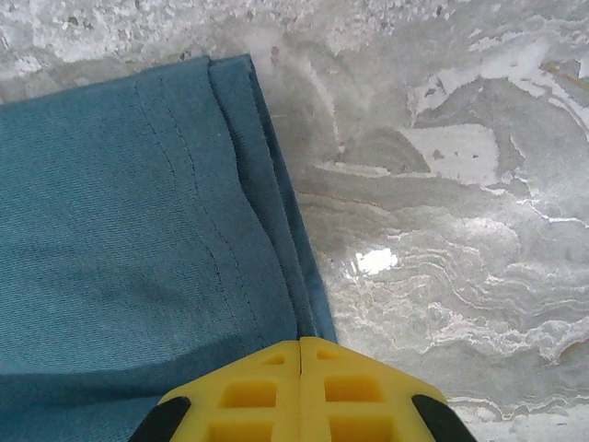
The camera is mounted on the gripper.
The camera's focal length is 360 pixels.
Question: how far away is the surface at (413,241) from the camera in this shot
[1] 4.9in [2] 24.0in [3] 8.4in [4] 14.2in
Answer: 1

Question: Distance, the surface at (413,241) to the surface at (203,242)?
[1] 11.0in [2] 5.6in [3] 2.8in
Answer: 3

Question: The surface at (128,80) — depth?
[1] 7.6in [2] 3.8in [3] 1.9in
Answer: 2

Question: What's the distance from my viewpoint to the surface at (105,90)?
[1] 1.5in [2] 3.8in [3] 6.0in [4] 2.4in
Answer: 2

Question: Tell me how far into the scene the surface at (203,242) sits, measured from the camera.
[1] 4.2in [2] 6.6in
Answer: 1

